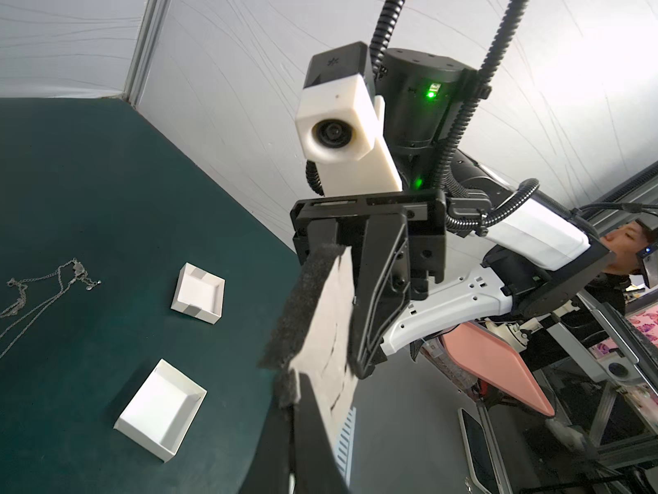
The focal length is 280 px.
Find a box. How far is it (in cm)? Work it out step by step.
Pixel: (159, 414)
Edges: (136, 392), (189, 427)
Span in the image = sqrt((189 - 136)^2 + (427 - 392)^2) = 64 px
Real span ≈ 7.5 cm
Depth = focal length * real span / span in the image = 280 * 7.5 / 64 = 32.8 cm
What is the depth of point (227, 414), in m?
0.385
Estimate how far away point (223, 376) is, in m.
0.416
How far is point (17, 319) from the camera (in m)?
0.316
